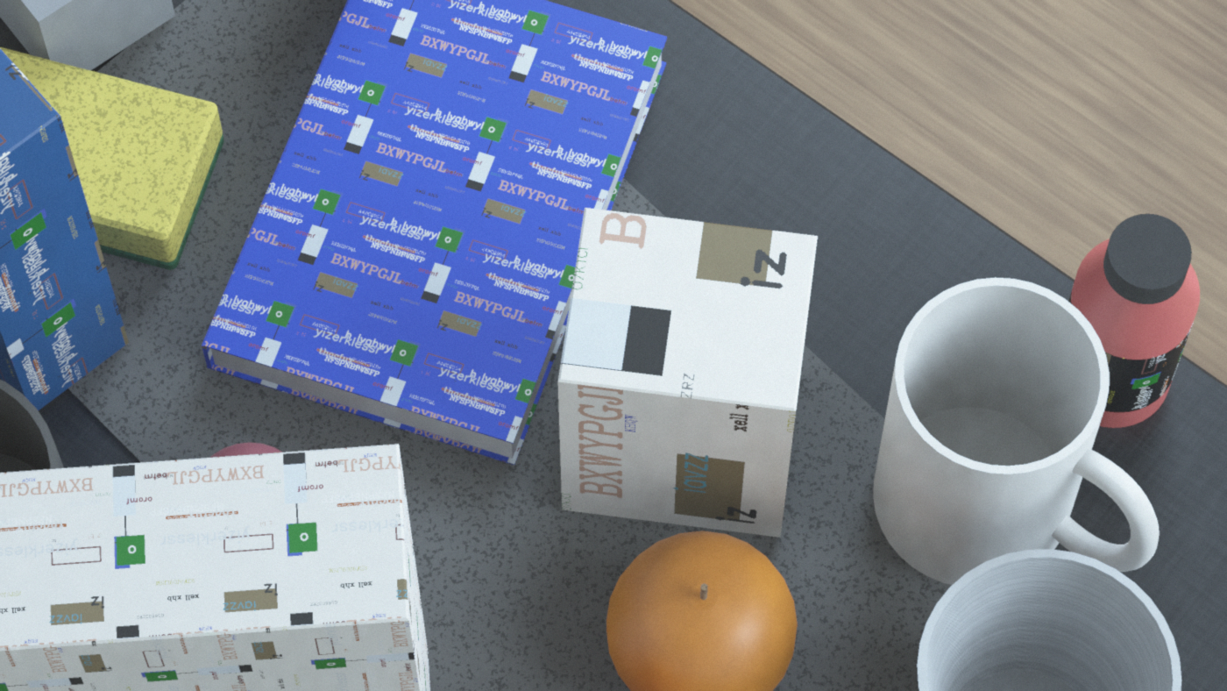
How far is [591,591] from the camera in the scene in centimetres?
134.1

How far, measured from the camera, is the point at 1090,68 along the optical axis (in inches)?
84.92

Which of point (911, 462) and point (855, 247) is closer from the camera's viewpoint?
point (911, 462)

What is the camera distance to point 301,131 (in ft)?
4.577

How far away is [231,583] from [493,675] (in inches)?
8.70

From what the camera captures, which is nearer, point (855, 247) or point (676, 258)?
point (676, 258)

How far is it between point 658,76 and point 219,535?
36.9 cm

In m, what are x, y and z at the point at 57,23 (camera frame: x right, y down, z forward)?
(-0.215, -0.125, 1.386)

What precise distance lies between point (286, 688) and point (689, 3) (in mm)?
1064

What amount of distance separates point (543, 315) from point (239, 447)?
12.8cm

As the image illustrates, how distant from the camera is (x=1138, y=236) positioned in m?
1.283

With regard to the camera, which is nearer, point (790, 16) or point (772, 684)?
point (772, 684)

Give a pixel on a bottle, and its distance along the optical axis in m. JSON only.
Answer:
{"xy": [1138, 311], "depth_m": 1.291}

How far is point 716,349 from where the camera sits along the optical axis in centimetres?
124.7

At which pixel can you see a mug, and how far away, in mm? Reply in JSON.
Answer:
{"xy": [999, 409], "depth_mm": 1365}

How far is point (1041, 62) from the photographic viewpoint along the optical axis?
2159 mm

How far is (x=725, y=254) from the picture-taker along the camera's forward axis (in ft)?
4.139

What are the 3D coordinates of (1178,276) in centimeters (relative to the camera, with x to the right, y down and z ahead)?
(20.2, -2.5, 127.6)

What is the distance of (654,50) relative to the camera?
4.625 feet
